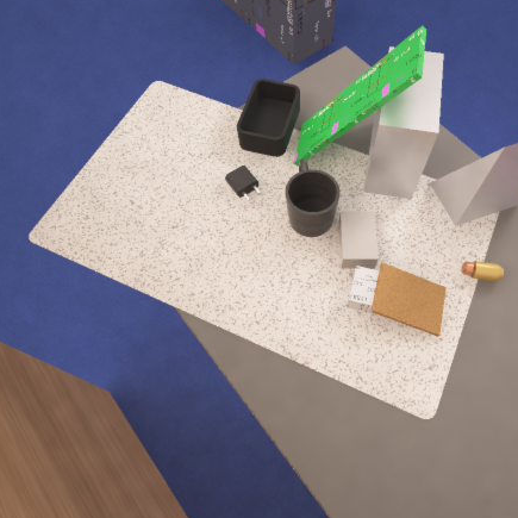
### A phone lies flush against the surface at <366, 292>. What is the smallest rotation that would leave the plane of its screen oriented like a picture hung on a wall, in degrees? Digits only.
90

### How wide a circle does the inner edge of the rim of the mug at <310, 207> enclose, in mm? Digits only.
64

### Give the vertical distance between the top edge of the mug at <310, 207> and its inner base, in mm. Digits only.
58

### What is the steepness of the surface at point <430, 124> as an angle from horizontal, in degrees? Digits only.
0

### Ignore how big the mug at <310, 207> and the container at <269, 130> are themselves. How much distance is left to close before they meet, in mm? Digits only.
51

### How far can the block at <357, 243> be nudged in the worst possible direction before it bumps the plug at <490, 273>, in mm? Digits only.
115

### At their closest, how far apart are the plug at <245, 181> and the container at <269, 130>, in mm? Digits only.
39

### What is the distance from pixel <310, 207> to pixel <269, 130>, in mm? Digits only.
158

